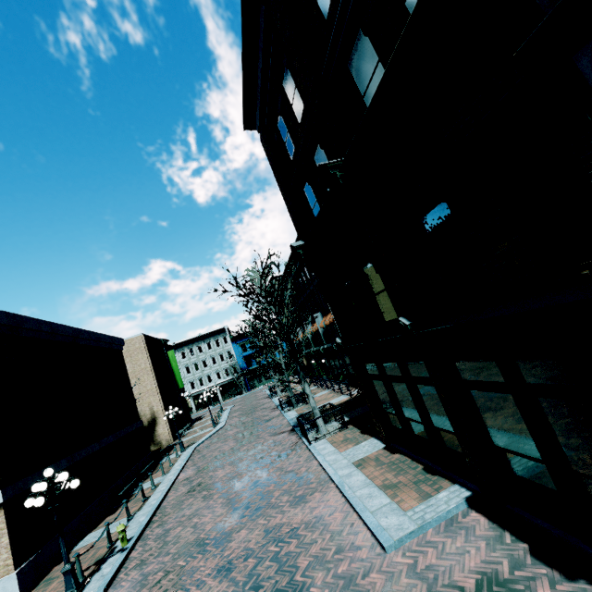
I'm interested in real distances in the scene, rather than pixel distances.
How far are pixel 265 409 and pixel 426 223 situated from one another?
91.0 ft

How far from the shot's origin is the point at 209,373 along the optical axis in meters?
56.9

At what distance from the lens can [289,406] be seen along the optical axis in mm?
25406

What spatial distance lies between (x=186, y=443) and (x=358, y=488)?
23.0 meters

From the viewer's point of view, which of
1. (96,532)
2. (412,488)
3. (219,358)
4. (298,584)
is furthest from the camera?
(219,358)

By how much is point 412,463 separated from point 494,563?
3973mm

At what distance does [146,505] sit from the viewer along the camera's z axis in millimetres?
14266

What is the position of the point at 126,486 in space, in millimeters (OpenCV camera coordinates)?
(-9883, 11068, 17234)

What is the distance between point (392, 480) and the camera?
336 inches

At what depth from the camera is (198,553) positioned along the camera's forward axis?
8797 millimetres

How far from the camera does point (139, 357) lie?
3156cm

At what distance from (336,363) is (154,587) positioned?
22.7 metres

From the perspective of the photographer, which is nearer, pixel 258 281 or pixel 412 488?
pixel 412 488

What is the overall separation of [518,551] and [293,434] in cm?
1340

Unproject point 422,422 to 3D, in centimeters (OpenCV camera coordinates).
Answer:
(349, 349, 819)

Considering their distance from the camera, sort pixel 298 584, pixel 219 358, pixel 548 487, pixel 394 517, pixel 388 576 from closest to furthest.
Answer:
pixel 548 487, pixel 388 576, pixel 298 584, pixel 394 517, pixel 219 358

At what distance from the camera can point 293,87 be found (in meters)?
9.52

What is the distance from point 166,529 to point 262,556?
581 cm

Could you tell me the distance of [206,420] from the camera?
3775 cm

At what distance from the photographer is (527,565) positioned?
4.85 metres

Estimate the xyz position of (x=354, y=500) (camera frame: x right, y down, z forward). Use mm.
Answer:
(1622, 5656, 8172)

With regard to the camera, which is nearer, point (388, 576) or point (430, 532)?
point (388, 576)

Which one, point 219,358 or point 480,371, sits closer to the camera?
point 480,371
